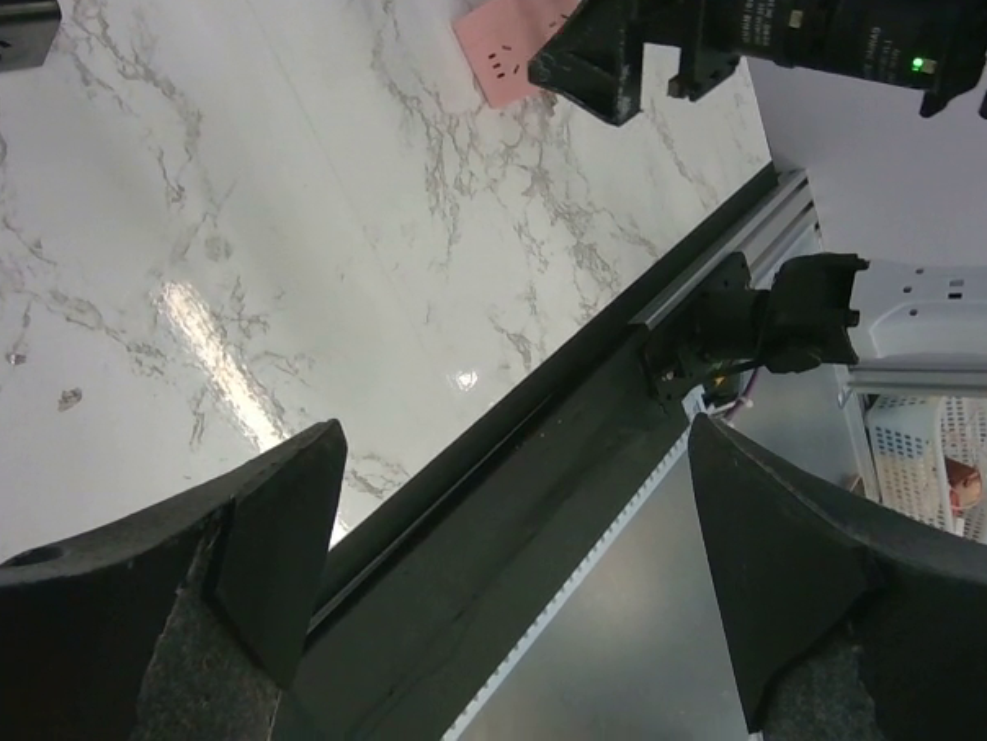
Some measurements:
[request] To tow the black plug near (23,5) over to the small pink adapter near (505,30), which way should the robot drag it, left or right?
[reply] right
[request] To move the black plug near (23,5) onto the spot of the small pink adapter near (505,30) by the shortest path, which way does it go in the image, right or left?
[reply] right
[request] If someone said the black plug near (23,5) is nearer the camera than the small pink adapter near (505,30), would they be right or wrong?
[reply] right
